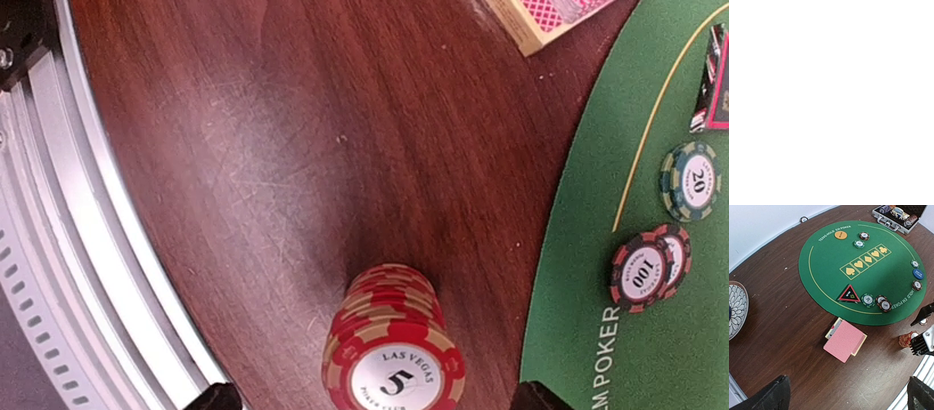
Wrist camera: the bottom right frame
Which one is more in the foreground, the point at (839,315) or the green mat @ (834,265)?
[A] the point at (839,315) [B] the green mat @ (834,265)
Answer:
[A]
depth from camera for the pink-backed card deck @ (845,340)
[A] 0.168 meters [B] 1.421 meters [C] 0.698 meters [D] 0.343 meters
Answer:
[D]
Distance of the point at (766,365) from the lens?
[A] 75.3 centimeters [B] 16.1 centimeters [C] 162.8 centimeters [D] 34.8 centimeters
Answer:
[D]
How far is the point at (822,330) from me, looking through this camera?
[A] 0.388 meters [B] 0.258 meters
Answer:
[A]
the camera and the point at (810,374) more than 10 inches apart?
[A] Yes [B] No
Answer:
[A]
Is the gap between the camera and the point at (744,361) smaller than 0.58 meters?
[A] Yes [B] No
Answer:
[A]
